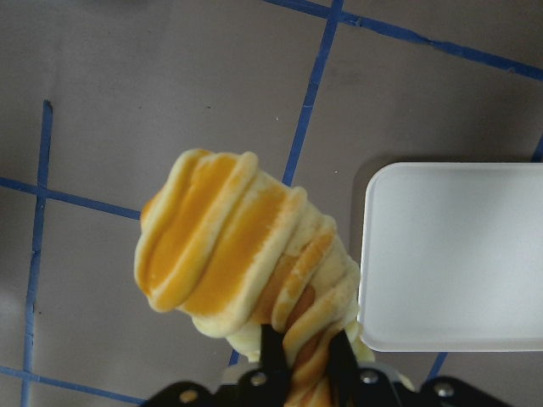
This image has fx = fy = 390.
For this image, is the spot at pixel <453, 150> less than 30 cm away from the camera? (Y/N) N
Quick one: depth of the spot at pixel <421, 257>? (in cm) 42.8 cm
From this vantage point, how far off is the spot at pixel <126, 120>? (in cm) 39.0 cm
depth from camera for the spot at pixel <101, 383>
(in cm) 48.5 cm
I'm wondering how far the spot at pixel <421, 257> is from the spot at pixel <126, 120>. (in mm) 338 mm
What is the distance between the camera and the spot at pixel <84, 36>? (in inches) 14.4 in
